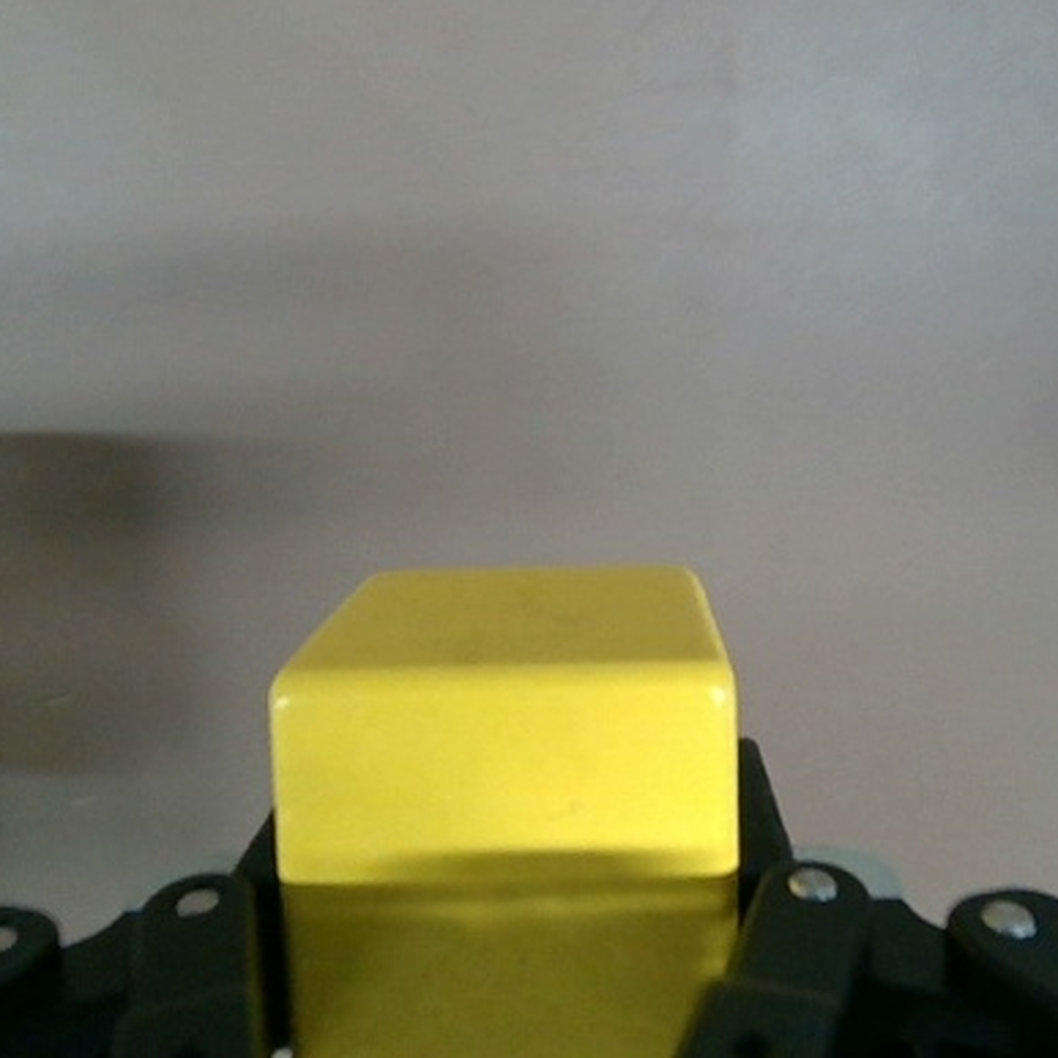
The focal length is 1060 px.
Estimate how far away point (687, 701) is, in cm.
12.1
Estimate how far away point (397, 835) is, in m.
0.118
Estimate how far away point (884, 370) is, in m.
0.494
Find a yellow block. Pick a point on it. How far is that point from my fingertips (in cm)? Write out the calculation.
Where the fingertips would meet: pixel (533, 791), depth ≈ 16.4 cm
Yellow block: pixel (507, 742), depth ≈ 12.0 cm
Ahead = object depth - fingertip depth = 12.0 - 16.4 = -4.4 cm
Right of the fingertips ≈ 0.0 cm
Down from the fingertips ≈ -2.2 cm
Distance = √(ahead² + right² + down²) = √((-4.4)² + 0.0² + (-2.2)²) = 4.9 cm
